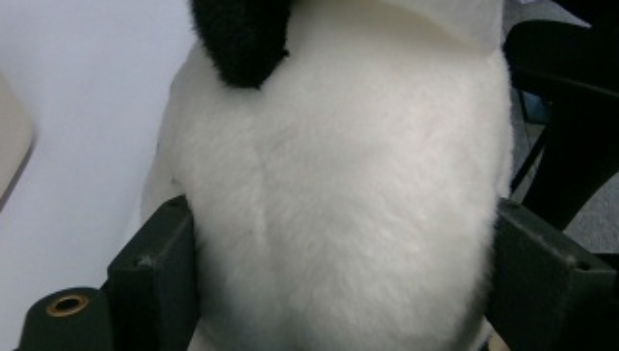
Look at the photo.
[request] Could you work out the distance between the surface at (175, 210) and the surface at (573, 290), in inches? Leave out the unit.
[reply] 3.0
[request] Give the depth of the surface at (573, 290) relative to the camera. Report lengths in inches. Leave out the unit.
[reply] 2.7
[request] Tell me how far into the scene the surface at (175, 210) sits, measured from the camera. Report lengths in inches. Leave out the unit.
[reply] 3.4
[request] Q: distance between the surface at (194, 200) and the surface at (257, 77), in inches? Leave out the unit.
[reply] 1.4
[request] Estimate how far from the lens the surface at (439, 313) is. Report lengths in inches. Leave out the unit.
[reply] 3.1
